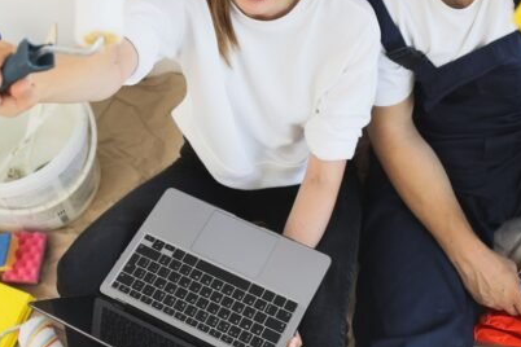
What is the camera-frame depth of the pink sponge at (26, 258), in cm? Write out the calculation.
Edge pixels: (31, 230), (19, 286)
Physical size parallel to the image plane ≈ 12.8 cm
Size in the image = √((31 - 19)² + (286 - 230)²) = 57 px
Focal length ≈ 720 px
Depth = focal length · physical size / size in the image = 720 · 12.8 / 57 = 161.7 cm
